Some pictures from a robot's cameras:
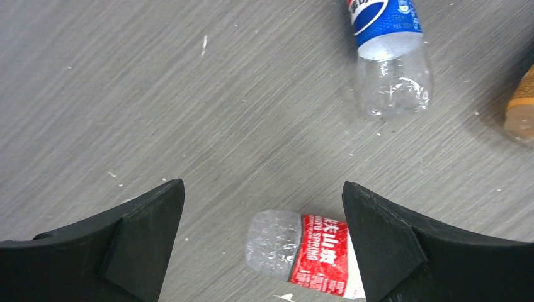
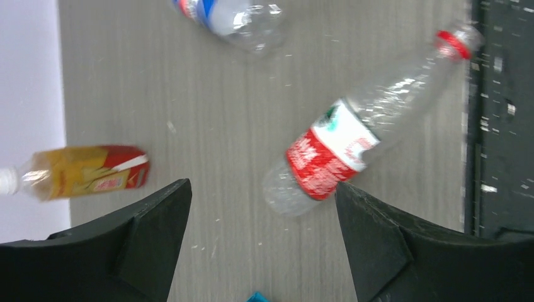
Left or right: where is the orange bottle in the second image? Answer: left
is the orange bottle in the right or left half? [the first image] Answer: right
